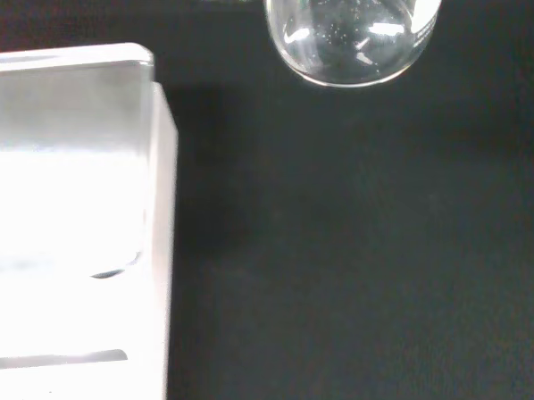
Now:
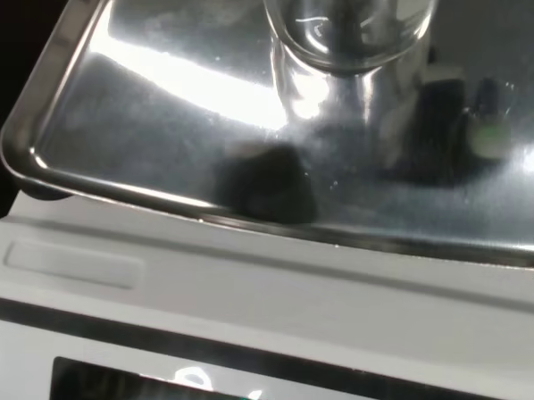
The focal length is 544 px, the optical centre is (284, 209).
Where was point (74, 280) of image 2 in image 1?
out of view
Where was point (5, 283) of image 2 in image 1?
out of view
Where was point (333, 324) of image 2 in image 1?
out of view
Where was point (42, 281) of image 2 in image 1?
out of view
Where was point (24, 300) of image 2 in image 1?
out of view
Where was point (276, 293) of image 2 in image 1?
out of view
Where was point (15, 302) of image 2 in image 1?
out of view
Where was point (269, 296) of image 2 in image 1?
out of view
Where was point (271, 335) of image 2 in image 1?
out of view
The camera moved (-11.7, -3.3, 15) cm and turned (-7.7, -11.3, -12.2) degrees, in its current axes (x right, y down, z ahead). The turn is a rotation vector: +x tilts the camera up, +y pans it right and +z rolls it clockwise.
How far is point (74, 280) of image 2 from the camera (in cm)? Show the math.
In image 1: out of view, so can't triangulate
Depth by eye ≈ 14.7 cm
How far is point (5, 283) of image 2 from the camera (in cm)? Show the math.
In image 1: out of view, so can't triangulate
Depth by eye ≈ 14.8 cm
